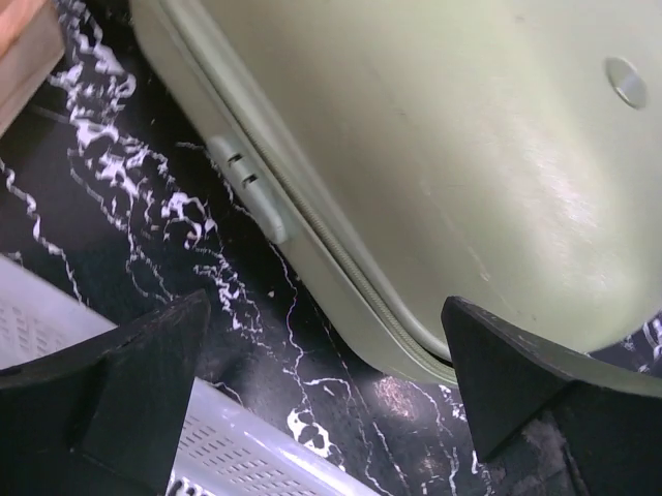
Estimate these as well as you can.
Would you be wrong to say the luggage located at (x=445, y=181) is in neither the centre nor the right of the picture? Answer in JSON. -> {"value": "yes"}
Hand placement for shoving the luggage located at (x=445, y=181) away from the gripper: right or left side of it, from the camera's view? Answer in JSON. -> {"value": "left"}
Turning the photo upside down by spinning it 180 degrees, on which side would the white basket located at (x=231, y=454) appear, left or right? Answer in JSON. -> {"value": "right"}
